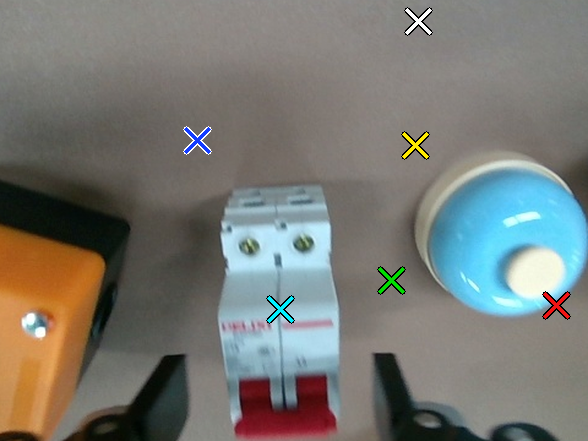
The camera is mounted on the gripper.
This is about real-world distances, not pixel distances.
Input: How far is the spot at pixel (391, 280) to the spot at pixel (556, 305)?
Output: 3.2 inches.
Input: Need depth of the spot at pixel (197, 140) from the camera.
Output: 7.3 inches.
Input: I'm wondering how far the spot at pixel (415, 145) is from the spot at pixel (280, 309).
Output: 3.5 inches.
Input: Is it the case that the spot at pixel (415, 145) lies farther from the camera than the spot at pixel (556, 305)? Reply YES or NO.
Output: NO.
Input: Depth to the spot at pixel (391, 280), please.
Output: 8.3 inches.
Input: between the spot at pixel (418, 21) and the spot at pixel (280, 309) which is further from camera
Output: The spot at pixel (418, 21).
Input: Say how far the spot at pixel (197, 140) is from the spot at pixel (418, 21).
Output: 3.7 inches.
